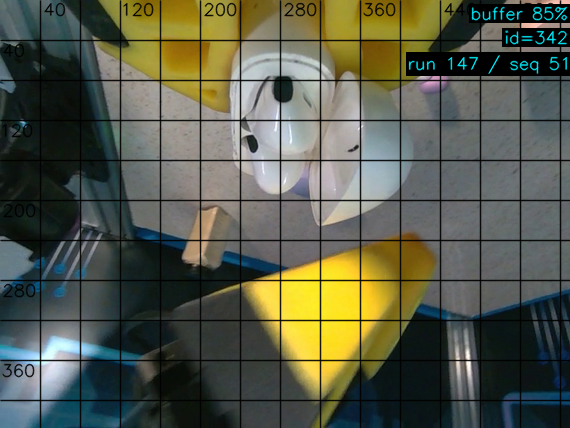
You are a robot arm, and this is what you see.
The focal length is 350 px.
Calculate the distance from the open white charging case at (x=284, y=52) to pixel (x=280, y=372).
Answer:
Approximately 3.0 in
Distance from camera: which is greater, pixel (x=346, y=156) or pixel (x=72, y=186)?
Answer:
Pixel (x=72, y=186)
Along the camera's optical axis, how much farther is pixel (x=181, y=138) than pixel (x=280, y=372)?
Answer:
Approximately 11.8 in
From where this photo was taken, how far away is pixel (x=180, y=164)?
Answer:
Approximately 17.1 in
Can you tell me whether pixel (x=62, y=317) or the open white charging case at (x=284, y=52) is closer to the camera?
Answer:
The open white charging case at (x=284, y=52)
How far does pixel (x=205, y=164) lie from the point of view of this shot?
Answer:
Approximately 16.7 in
